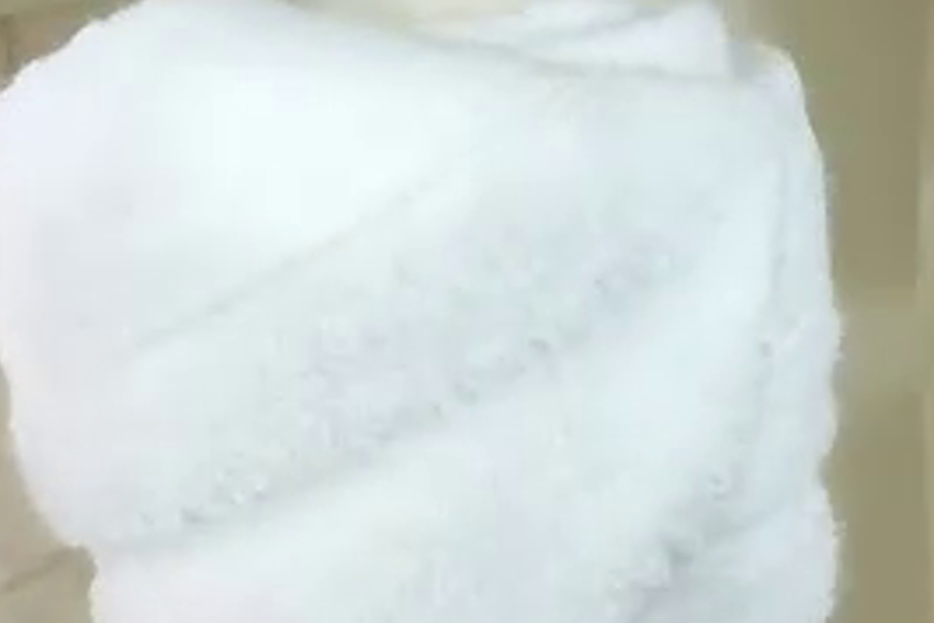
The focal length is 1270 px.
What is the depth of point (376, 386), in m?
0.092
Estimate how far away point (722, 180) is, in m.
0.096
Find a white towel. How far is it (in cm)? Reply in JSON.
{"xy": [418, 351], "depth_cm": 9.1}
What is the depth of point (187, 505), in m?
0.094
